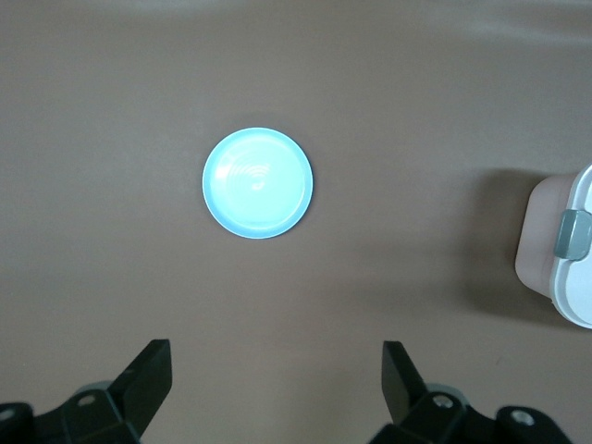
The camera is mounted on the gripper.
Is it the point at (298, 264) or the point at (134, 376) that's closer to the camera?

Of the point at (298, 264) and the point at (134, 376), the camera is closer to the point at (134, 376).

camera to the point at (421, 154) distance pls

The point at (421, 154) lies at roughly 61.1 centimetres from the camera.

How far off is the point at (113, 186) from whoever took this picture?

In this image, the depth of the point at (113, 186) is roughly 62.2 centimetres.

